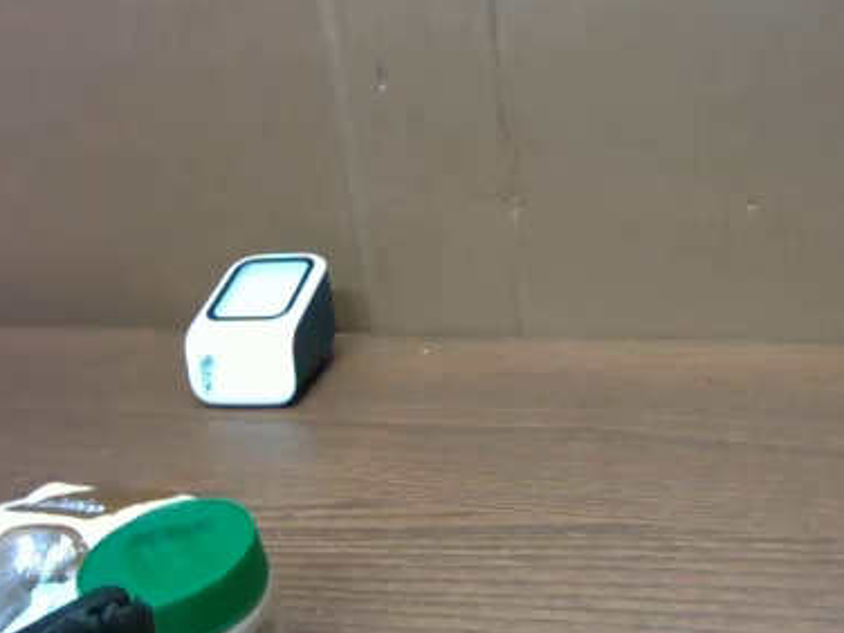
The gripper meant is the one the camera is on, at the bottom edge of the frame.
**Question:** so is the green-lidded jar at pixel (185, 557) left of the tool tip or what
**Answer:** Yes

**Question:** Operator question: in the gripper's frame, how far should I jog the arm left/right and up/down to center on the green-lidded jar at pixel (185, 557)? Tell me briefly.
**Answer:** Shift 0.130m to the left and 0.111m down.

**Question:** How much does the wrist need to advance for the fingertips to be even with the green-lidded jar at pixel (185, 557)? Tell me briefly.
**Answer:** 0.146m in the pointing direction.

